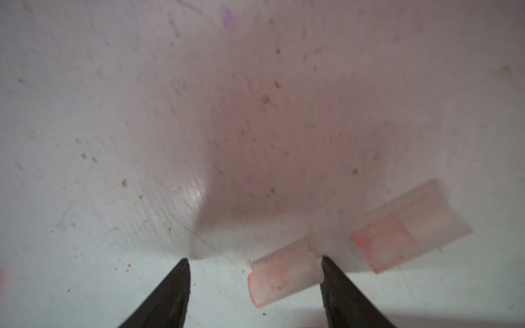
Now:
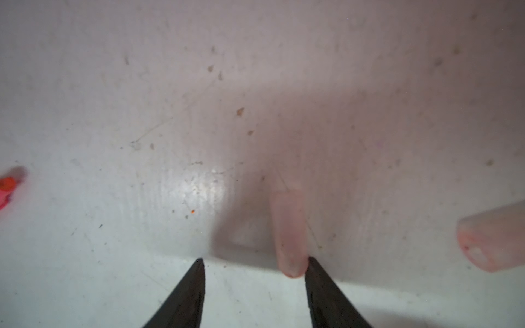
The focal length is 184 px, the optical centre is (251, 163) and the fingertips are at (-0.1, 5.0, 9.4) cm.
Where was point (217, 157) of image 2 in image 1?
[126, 221]
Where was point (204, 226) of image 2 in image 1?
[144, 274]
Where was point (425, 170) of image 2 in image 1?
[300, 192]
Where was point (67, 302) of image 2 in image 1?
out of view
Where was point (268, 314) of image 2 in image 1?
out of view
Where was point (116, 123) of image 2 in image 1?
[38, 214]
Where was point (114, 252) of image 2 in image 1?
[89, 307]
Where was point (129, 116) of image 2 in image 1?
[44, 206]
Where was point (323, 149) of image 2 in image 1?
[205, 195]
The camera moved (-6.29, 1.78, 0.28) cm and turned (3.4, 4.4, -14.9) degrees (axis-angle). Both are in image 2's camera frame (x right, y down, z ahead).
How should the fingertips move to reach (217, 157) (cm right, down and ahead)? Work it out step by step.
Match in image 1: (126, 221)
Lens distortion: small
Corrected for the turn = (126, 221) rotated by (-3.4, -4.4, 14.9) degrees = (89, 198)
Disparity in x = 89 - 217 = -128 px
Pixels from centre = 89 - 251 = -162 px
Depth = (focal length * move right - pixels from centre * move ahead) / disparity = (184 * (-6.29) - (-162) * 0.28) / (-128) = (-1157.36 - (-45.36)) / (-128) = -1112 / (-128) = 8.7 cm
Right of the camera = (x - centre x) * depth / focal length = (217 - 251) * 8.7 / 184 = -1.6 cm
Down from the camera = (y - centre y) * depth / focal length = (157 - 163) * 8.7 / 184 = -0.3 cm
From the fingertips = (right, down, depth) - fingertips = (-1.6, -0.3, 8.7) - (-0.1, 5.0, 9.4) = (-1.5, -5.3, -0.7) cm
If I closed now, would that point be between the fingertips? no
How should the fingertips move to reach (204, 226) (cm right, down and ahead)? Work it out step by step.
Match in image 1: (144, 274)
Lens distortion: small
Corrected for the turn = (144, 274) rotated by (-3.4, -4.4, 14.9) degrees = (91, 260)
Disparity in x = 91 - 204 = -113 px
Pixels from centre = 91 - 251 = -160 px
Depth = (focal length * move right - pixels from centre * move ahead) / disparity = (184 * (-6.29) - (-160) * 0.28) / (-113) = (-1157.36 - (-44.8)) / (-113) = -1112.56 / (-113) = 9.8 cm
Right of the camera ≈ -2.5 cm
Down from the camera ≈ 3.2 cm
From the fingertips = (right, down, depth) - fingertips = (-2.5, 3.2, 9.8) - (-0.1, 5.0, 9.4) = (-2.4, -1.8, 0.4) cm
If I closed now, would that point be between the fingertips? maybe
